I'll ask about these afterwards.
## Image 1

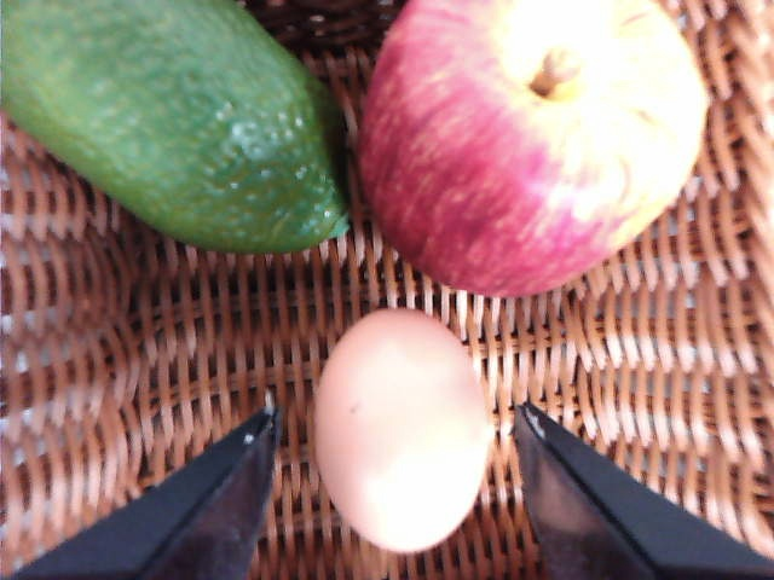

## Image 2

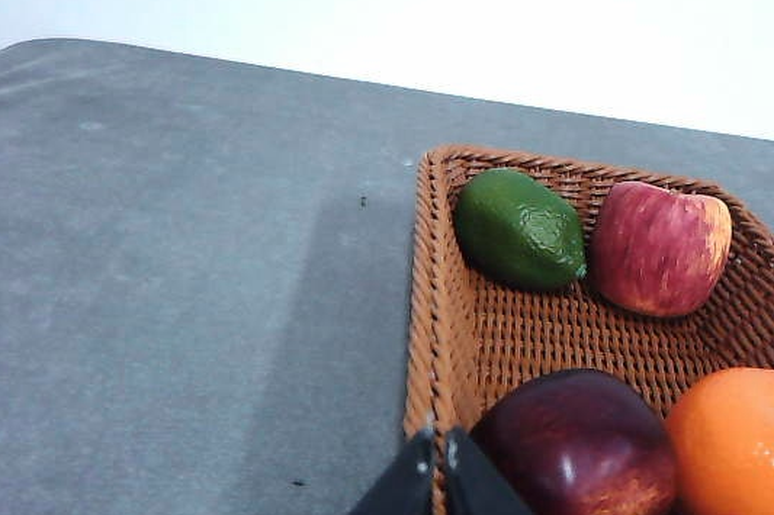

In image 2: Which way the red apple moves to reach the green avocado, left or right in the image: left.
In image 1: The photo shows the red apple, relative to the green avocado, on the right.
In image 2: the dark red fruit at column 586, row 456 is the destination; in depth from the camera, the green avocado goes closer
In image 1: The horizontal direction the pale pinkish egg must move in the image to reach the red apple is right.
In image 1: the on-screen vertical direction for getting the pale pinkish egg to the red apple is up
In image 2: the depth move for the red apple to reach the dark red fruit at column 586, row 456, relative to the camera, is closer
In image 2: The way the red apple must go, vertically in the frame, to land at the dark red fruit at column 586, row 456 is down.
